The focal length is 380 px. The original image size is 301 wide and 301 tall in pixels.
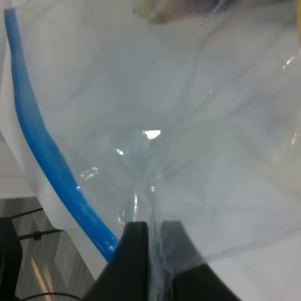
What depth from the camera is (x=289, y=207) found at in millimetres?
259

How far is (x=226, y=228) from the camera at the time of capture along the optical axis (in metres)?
0.29

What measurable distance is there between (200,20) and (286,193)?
6.25 inches

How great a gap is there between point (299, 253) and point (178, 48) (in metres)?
0.20

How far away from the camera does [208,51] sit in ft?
1.05

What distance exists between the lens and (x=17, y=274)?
60.3 centimetres

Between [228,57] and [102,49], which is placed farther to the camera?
[102,49]

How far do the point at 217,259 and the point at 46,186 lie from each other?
375 millimetres

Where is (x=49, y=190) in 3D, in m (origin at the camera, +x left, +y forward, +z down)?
(0.158, 0.587, 0.062)

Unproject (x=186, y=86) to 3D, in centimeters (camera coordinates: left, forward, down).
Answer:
(-3.2, 33.7, -5.7)

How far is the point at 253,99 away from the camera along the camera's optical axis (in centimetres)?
28.9

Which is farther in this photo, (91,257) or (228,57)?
(91,257)

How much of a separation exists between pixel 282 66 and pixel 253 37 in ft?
0.11

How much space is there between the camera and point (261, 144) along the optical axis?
0.923 feet

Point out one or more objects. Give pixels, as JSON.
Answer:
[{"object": "zipper strip", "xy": [47, 151]}]

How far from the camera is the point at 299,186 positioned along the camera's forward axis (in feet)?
0.84

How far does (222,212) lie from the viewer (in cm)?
29.5
